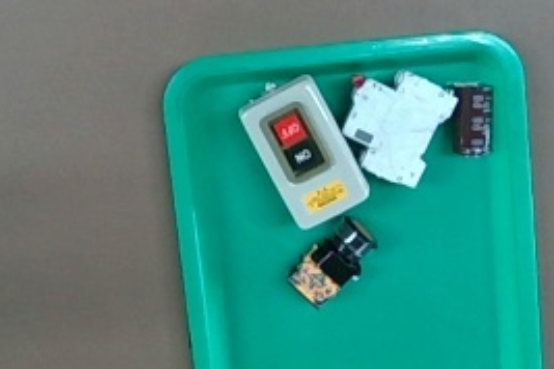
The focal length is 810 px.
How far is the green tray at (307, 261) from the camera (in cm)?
61.0
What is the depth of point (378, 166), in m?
0.582
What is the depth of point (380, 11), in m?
0.599
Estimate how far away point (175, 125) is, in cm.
59.0
